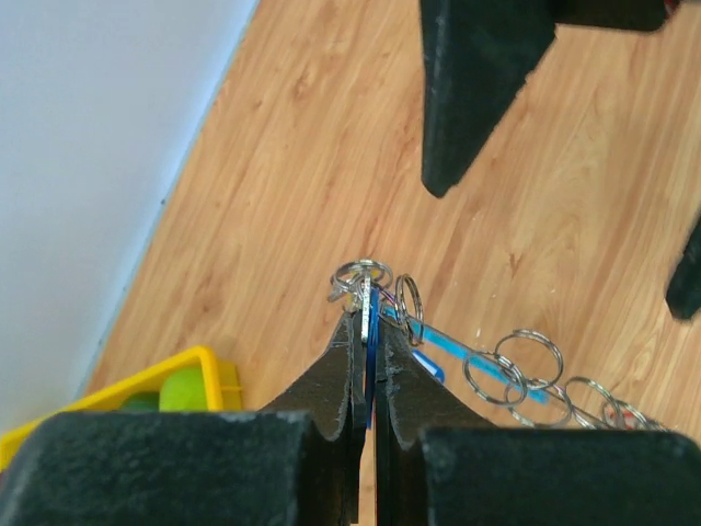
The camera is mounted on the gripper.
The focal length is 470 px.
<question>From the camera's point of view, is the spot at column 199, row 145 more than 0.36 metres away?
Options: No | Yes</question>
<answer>Yes</answer>
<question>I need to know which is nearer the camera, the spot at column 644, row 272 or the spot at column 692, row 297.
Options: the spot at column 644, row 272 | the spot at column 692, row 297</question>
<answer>the spot at column 692, row 297</answer>
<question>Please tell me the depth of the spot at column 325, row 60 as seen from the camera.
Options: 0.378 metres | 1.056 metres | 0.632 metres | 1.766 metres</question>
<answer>0.632 metres</answer>
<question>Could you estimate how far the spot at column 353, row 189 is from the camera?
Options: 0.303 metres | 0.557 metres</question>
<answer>0.557 metres</answer>
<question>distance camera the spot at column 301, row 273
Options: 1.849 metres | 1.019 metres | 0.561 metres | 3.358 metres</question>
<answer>0.561 metres</answer>
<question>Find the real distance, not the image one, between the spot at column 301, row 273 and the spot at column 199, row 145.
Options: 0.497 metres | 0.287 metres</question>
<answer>0.287 metres</answer>
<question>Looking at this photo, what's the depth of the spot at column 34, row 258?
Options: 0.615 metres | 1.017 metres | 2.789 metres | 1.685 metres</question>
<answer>0.615 metres</answer>
